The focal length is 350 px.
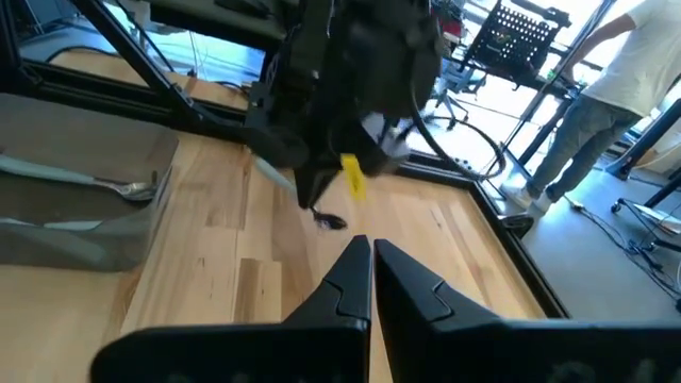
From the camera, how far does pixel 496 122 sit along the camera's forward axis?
368.3 cm

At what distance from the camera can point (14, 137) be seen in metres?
0.387

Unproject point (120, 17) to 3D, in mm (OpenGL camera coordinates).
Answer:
(-280, 215, -423)

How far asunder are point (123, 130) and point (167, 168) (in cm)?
10.1

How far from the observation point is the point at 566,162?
2410 mm

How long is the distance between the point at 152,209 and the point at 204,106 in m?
0.269

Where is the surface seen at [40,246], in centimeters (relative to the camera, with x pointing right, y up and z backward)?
(-25.5, -4.6, -28.6)

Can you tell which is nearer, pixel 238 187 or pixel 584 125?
pixel 238 187

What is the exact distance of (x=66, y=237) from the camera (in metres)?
0.287

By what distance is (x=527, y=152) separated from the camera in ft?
11.116

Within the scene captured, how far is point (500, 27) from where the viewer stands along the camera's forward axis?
6.730 feet

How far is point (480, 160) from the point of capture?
313.3 cm

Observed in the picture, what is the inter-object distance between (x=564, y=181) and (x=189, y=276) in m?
2.832

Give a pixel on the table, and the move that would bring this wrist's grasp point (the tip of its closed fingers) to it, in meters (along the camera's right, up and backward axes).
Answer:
(426, 234), offset (0.108, -0.047, -0.413)

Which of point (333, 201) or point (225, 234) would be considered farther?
point (333, 201)

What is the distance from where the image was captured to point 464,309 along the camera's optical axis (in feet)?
0.208

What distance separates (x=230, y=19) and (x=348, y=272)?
0.864 m

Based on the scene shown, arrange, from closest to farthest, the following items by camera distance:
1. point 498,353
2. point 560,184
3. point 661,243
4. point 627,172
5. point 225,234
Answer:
point 498,353 → point 225,234 → point 560,184 → point 661,243 → point 627,172
